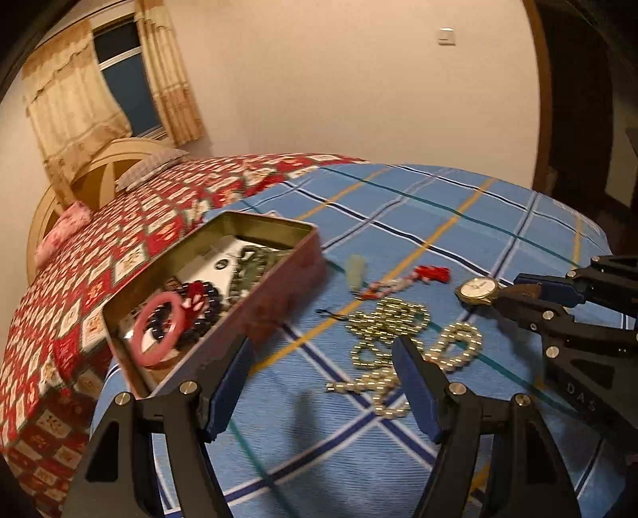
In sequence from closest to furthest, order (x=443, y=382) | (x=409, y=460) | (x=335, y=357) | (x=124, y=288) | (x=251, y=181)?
(x=443, y=382), (x=409, y=460), (x=335, y=357), (x=124, y=288), (x=251, y=181)

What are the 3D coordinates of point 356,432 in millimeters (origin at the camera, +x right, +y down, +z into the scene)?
(21, 92, 121)

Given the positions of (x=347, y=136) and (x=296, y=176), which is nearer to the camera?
(x=296, y=176)

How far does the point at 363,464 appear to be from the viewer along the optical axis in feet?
0.344

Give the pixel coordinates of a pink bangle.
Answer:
(158,335)

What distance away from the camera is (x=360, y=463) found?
0.106 metres

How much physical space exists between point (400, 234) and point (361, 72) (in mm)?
1316

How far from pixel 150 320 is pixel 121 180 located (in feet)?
6.117

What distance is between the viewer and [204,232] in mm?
267

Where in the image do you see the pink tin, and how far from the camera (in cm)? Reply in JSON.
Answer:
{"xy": [279, 295], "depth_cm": 18.4}

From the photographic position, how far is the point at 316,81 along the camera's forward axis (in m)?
1.219

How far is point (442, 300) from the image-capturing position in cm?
18.0

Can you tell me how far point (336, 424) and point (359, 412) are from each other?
0.60 inches

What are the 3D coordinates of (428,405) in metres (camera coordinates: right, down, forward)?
(0.036, 0.044, 0.068)

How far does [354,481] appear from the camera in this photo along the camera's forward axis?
0.319ft

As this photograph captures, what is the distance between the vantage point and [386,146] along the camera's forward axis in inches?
49.09

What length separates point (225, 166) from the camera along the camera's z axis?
2.493 feet

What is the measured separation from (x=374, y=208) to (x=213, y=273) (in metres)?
0.209

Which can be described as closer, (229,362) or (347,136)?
(229,362)
